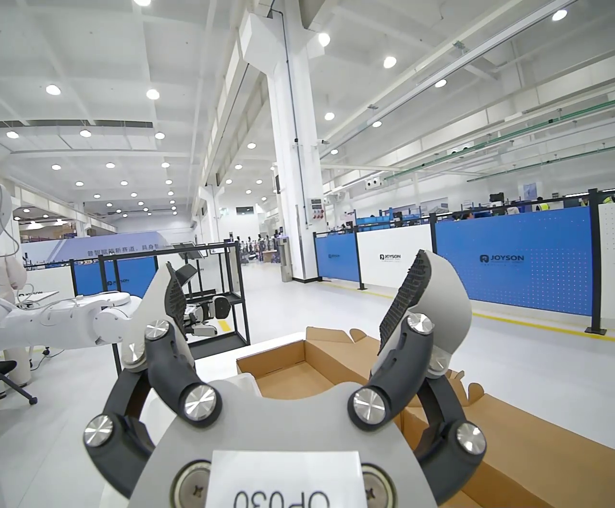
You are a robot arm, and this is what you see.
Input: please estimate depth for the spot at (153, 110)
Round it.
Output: Roughly 13 feet
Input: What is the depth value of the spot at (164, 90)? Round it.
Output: Roughly 12 feet
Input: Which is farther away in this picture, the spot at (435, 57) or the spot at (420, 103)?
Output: The spot at (420, 103)
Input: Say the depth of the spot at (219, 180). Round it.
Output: Roughly 18 feet
